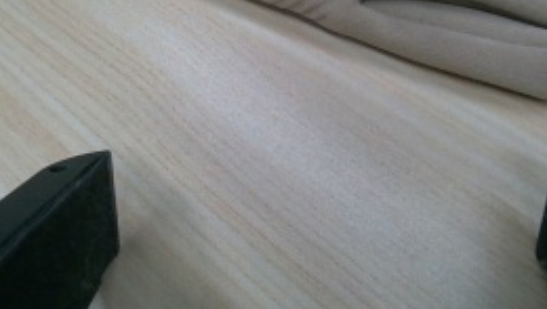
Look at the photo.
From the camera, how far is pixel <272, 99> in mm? 116 mm
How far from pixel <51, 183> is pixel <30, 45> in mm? 73 mm
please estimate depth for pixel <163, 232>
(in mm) 101 mm
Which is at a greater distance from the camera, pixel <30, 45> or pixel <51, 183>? Pixel <30, 45>
